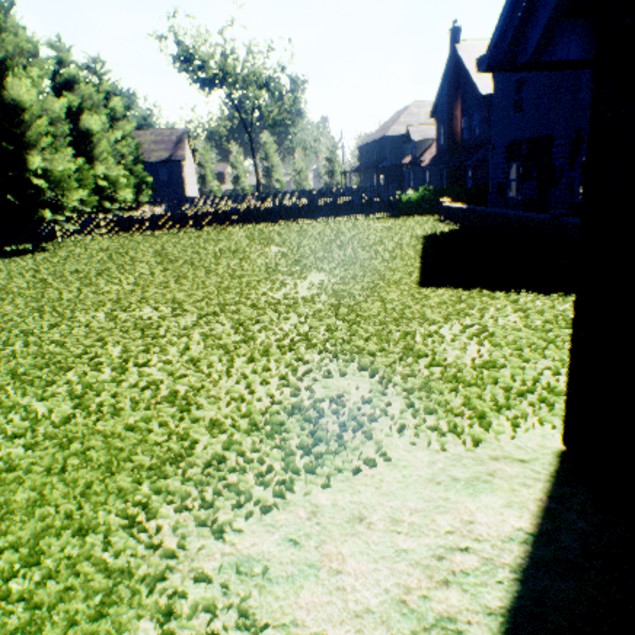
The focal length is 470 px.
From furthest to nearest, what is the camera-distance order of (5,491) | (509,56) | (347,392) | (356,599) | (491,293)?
(491,293)
(347,392)
(5,491)
(509,56)
(356,599)

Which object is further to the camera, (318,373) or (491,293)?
(491,293)

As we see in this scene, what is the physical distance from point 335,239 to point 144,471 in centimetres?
1567

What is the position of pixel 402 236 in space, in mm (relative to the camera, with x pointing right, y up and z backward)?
(3437, 3212, -18528)

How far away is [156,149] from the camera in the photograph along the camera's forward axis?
6321cm

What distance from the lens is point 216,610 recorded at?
9.04 feet

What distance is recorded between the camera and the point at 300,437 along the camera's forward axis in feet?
14.9

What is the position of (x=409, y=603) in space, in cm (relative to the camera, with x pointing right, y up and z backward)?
(55, -170, -271)

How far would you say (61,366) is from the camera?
7044 mm

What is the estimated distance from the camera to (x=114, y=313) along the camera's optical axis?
9881 millimetres

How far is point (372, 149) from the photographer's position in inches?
2599

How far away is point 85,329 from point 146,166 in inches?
2348

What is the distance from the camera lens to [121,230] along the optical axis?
30.5 m

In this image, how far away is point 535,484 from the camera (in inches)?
146

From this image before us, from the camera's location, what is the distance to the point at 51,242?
90.7 feet

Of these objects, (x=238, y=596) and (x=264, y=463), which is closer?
(x=238, y=596)

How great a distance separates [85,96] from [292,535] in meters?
37.3

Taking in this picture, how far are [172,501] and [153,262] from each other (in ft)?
45.5

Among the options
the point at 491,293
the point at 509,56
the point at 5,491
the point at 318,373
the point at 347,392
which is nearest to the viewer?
the point at 509,56

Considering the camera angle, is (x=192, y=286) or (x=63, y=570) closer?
(x=63, y=570)

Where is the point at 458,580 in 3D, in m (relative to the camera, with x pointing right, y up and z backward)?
(0.88, -1.64, -2.83)

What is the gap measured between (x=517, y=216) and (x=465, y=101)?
21679mm

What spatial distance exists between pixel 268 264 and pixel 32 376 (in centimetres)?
825
